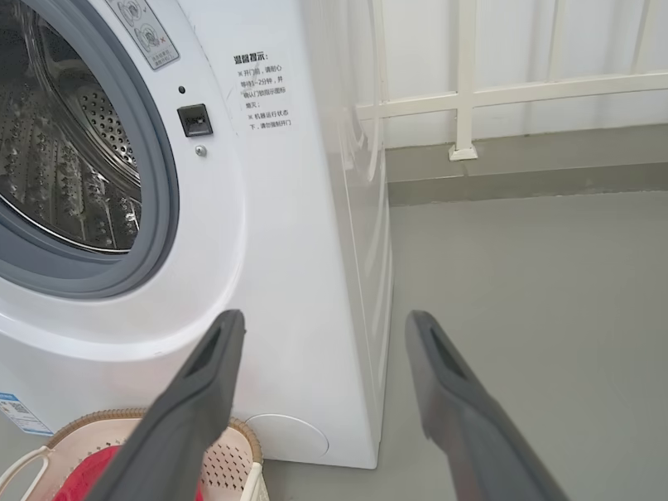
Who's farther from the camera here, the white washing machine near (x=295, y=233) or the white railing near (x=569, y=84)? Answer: The white railing.
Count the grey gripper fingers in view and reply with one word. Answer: Two
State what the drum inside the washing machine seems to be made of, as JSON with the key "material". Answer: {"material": "metal"}
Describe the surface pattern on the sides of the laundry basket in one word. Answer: Perforated
